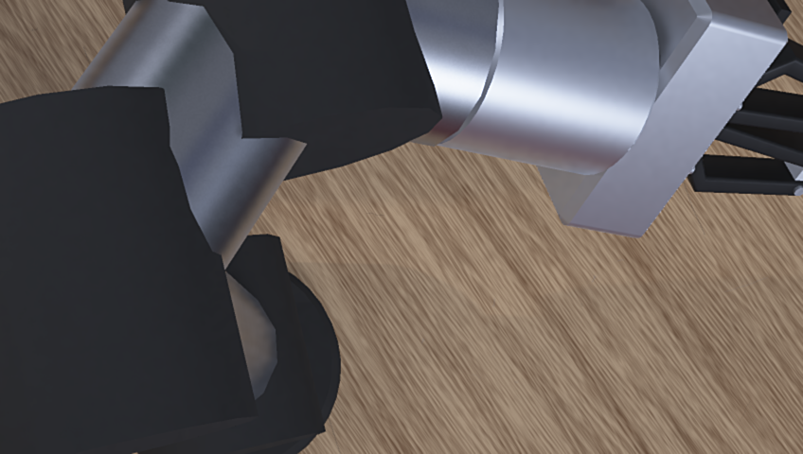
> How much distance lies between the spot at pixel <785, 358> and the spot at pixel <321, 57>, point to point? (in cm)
54.8 cm
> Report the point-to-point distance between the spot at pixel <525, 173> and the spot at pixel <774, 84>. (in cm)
16.0 cm
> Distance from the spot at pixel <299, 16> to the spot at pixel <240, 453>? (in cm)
41.0 cm
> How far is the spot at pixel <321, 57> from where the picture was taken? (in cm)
53.9 cm
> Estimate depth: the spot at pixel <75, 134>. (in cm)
50.4 cm
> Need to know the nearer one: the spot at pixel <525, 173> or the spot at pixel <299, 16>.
The spot at pixel <299, 16>
